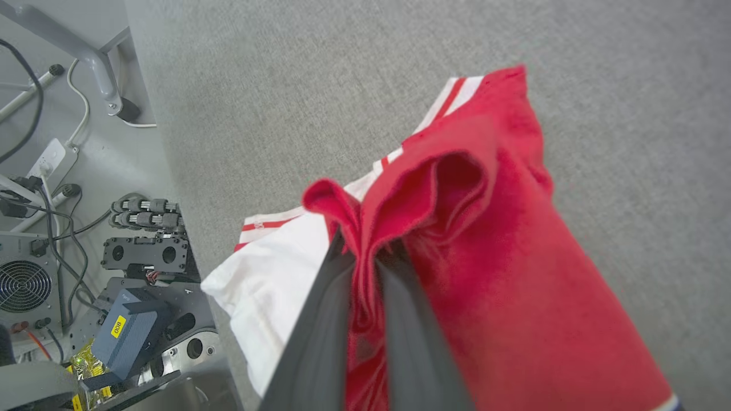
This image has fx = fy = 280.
Given 0.07 m, is the surface at (569, 87) nearer the camera than that? Return a boolean.

False

Give the depth of the white sleeve @ (274, 286) relative to the camera. Report lengths in m. Leave out the unit.

0.153

Please report the distance between the lens and the surface at (550, 112). Report lengths in m. Leave out the unit.

0.136

How far would I have to move to get from the surface at (569, 87) to the white sleeve @ (274, 286) in a straight line? Report lengths in m. Leave out the unit.

0.185

how far away is the surface at (634, 125) from the camera in this shot
Report lengths in m. Leave out the unit.

0.126

is the surface at (673, 271) behind the surface at (623, 61) depth-wise
Return a boolean.

False

